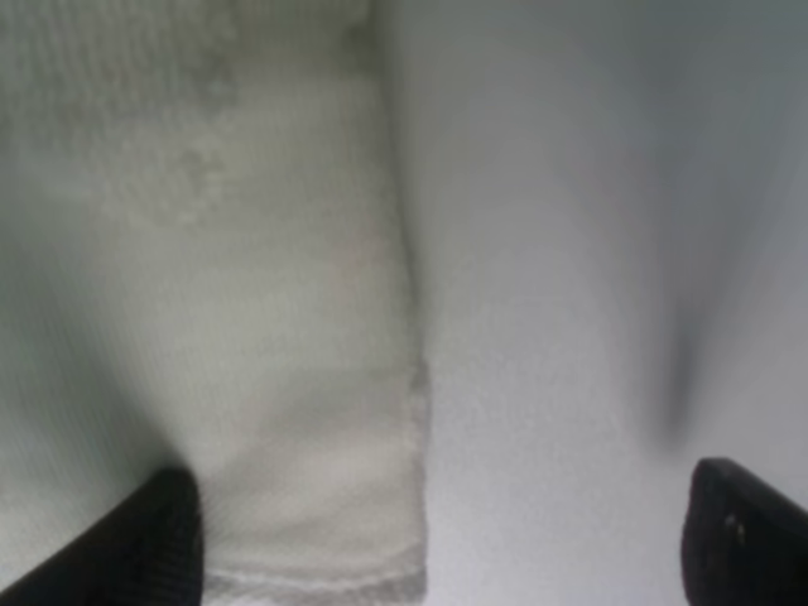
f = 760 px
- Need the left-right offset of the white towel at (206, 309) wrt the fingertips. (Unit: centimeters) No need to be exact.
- 3 centimeters left
